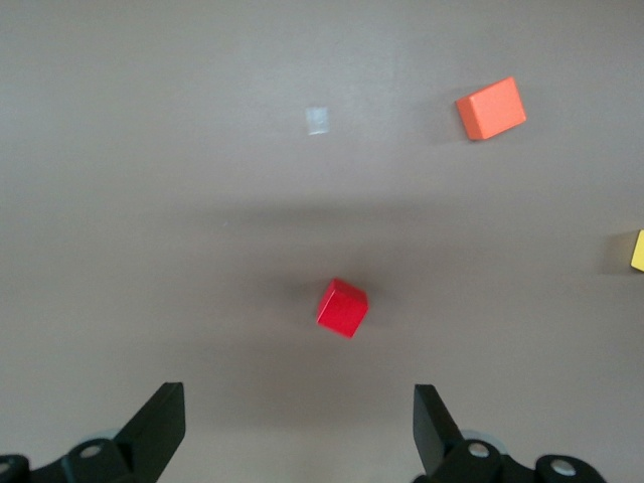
Could you estimate how far the spot at x=183, y=368 is from the camera? 557 mm.
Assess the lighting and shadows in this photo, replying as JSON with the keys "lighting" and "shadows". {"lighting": "soft and fairly dim", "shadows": "soft-edged"}
Camera-to-spot at x=60, y=442 range? 598 mm.
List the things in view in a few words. Red block, orange block, partial yellow object, pale patch, black gripper fingers
What is the distance between the camera and the orange-red cube located at x=490, y=108? 417 mm.
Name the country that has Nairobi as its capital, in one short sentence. Nairobi is the capital of Kenya.
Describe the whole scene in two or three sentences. A plain grey surface is seen from a camera mounted by a gripper, with two black gripper fingers reaching in from the bottom corners. A red block sits near the middle, an orange block lies toward the upper right, and part of a yellow object shows at the right edge. A small pale, bluish-white patch is also visible on the surface above the red block.
